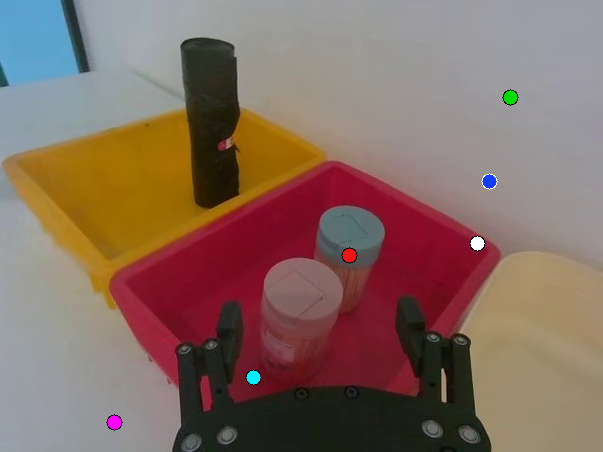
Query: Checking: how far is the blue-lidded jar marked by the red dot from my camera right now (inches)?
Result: Approximately 10.3 in.
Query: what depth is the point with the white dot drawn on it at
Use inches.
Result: Approximately 12.0 in.
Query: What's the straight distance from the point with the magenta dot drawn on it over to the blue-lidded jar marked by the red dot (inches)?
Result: Approximately 7.4 in.
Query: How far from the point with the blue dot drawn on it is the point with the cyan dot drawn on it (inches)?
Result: Approximately 10.5 in.
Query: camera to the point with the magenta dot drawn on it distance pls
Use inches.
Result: Approximately 9.3 in.
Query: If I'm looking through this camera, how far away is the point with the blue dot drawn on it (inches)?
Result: Approximately 13.3 in.
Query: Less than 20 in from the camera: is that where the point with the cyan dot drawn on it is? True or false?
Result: True.
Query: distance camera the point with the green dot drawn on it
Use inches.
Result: Approximately 11.8 in.
